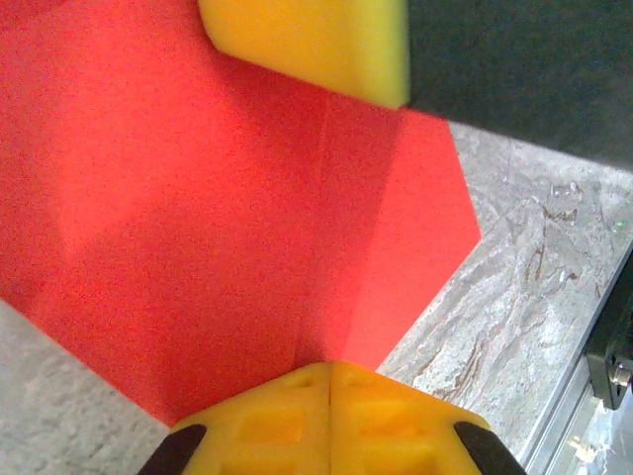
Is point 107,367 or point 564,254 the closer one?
point 107,367

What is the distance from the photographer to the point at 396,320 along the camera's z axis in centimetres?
10.9

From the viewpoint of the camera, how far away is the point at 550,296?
0.173m

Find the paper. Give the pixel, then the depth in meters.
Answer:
(247, 218), 0.075 meters

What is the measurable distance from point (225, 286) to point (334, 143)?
3.9 centimetres

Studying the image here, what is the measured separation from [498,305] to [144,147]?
0.430 ft

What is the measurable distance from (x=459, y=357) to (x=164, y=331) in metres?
0.102

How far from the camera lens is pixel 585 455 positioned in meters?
0.243

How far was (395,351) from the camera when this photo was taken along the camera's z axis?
0.362 feet

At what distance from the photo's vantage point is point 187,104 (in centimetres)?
6.5

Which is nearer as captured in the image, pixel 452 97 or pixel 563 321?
pixel 452 97

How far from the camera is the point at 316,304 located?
9.0cm

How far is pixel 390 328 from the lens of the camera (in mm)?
107

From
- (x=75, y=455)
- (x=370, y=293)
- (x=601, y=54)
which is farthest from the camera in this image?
(x=370, y=293)

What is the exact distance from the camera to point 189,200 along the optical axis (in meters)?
0.068

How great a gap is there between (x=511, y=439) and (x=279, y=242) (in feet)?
0.521

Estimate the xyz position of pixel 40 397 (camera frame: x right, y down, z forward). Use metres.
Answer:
(-0.043, 0.024, 0.059)

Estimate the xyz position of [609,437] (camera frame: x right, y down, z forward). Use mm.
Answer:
(200, 138, 266)
